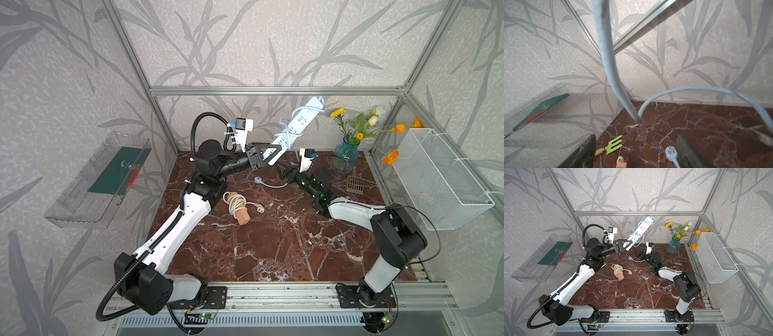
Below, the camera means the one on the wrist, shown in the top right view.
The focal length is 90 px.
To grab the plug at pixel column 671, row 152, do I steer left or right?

right

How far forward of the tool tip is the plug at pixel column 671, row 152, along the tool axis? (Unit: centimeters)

12.2 centimeters

